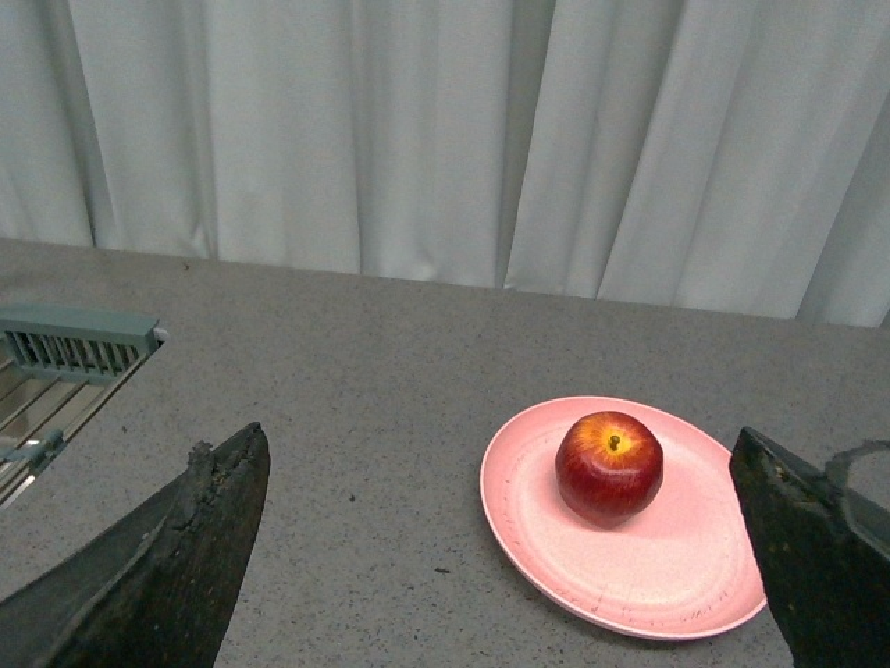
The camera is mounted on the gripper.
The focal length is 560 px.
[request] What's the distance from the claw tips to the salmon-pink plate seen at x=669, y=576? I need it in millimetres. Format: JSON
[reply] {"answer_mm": 363}
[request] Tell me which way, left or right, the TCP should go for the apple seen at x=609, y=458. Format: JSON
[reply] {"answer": "right"}
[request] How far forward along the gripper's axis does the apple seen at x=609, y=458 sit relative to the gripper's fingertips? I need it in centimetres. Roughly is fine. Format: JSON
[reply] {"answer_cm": 22}
